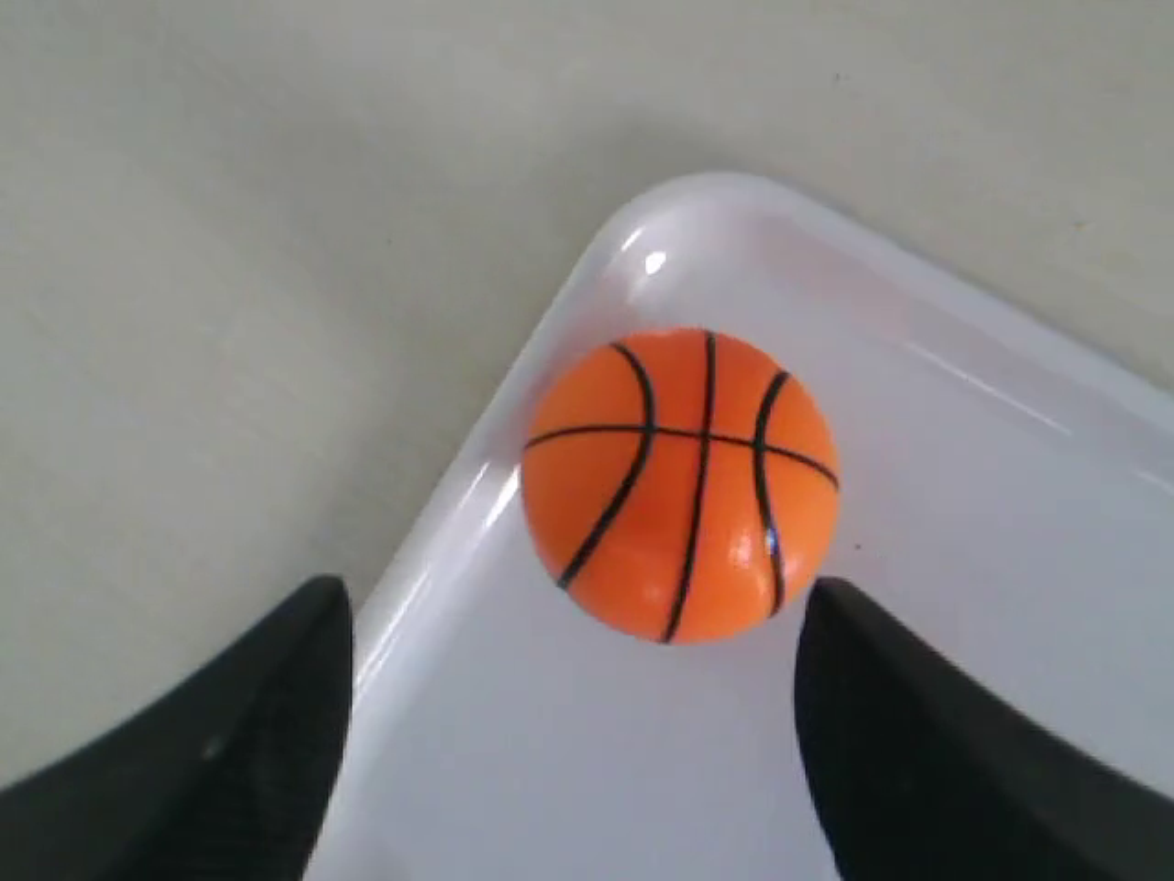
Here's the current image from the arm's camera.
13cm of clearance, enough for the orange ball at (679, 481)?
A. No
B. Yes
B.
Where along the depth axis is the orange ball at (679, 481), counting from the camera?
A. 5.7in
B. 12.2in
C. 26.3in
A.
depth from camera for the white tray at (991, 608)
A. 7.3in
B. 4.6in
A.
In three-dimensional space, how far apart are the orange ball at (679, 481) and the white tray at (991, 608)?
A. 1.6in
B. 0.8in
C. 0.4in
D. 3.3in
D.
